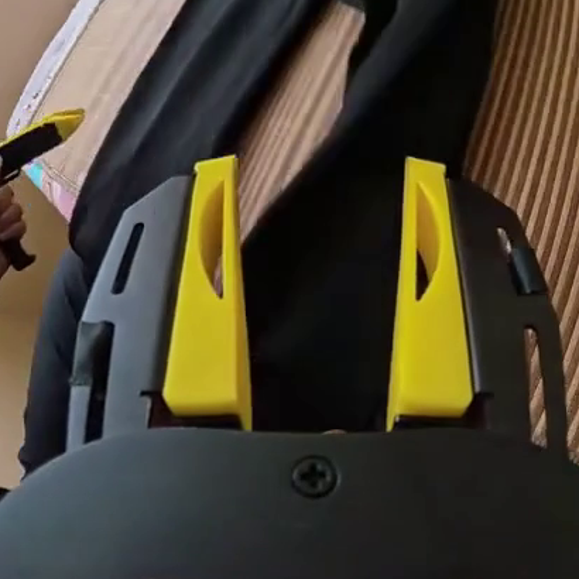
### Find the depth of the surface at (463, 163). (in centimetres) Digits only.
20.6

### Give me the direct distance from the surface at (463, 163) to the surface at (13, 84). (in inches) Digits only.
54.9

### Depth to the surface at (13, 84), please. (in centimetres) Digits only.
99.3

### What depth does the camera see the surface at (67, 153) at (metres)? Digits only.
0.492

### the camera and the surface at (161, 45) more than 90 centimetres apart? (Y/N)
N.

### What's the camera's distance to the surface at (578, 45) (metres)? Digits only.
0.168

